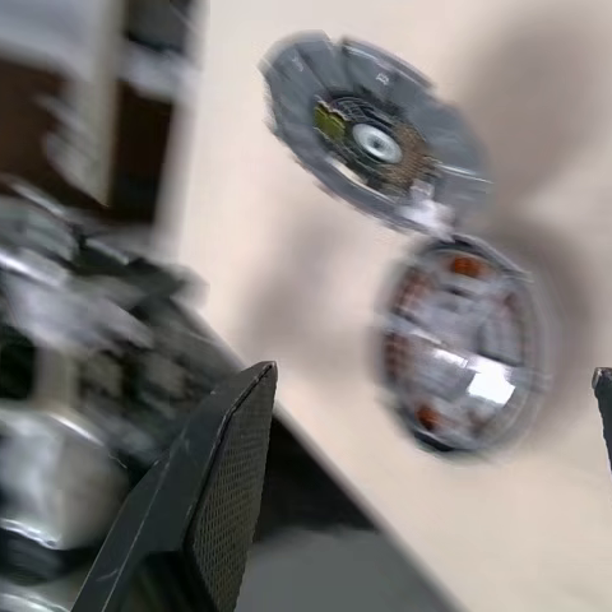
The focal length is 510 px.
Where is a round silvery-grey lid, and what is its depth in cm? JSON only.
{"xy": [364, 121], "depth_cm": 15.5}
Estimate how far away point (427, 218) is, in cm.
17.5
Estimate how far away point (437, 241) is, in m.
0.19
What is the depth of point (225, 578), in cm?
6.9
